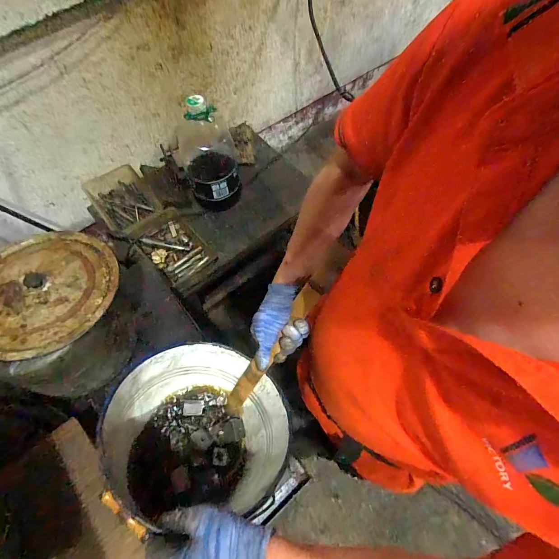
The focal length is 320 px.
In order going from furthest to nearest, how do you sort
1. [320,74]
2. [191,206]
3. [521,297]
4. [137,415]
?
[320,74] → [191,206] → [137,415] → [521,297]

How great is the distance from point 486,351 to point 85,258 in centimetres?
65.1

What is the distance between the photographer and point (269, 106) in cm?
162.0

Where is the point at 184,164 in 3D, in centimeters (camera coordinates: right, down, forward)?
(-35.0, -42.7, 116.9)

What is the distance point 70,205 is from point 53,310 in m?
0.94

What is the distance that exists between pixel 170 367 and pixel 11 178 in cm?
102.4

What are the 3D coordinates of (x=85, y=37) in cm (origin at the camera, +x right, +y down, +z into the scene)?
(-54.1, -67.4, 88.2)

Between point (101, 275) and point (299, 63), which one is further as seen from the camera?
point (299, 63)

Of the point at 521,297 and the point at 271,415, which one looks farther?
the point at 271,415

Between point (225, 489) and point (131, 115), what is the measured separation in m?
1.23

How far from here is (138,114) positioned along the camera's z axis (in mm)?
1161

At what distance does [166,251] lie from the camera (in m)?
1.03

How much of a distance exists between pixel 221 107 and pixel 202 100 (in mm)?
581

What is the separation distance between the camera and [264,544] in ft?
1.04

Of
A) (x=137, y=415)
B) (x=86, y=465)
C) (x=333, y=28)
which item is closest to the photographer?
(x=137, y=415)

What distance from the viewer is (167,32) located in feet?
3.48

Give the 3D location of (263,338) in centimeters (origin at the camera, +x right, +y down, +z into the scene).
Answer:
(-2.2, 8.2, 43.7)

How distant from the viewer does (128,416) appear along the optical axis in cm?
48.4

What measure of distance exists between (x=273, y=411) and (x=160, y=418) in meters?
0.20

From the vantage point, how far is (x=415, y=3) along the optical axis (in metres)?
1.74

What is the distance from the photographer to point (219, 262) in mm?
1065

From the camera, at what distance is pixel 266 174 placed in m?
1.31

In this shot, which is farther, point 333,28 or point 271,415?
point 333,28
